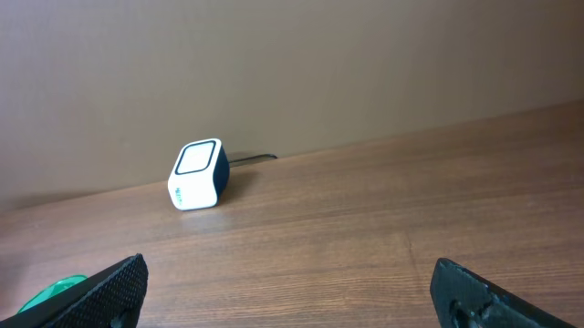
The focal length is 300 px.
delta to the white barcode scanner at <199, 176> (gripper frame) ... Left 158 mm, down 162 mm, forward 382 mm
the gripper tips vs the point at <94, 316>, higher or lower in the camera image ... Higher
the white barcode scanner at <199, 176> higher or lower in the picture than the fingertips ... Higher
